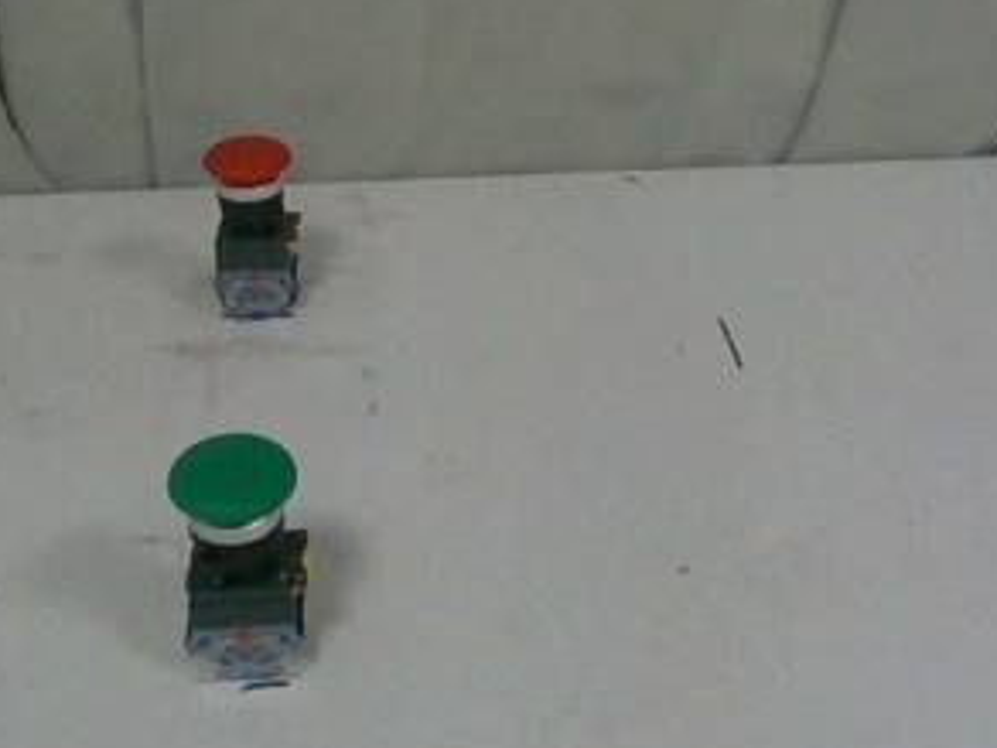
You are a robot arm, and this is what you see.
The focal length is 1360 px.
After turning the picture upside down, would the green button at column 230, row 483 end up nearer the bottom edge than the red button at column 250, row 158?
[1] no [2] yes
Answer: [1]
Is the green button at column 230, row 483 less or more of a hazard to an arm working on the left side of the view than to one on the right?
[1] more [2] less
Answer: [1]
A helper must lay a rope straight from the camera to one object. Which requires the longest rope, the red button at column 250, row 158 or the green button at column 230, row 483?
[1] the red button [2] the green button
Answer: [1]
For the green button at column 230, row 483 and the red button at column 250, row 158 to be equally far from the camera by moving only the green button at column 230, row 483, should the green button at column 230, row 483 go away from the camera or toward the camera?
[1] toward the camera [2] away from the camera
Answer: [2]
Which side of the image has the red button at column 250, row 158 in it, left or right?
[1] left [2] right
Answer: [1]
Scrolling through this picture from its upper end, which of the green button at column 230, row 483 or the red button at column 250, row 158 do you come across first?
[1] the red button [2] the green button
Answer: [1]
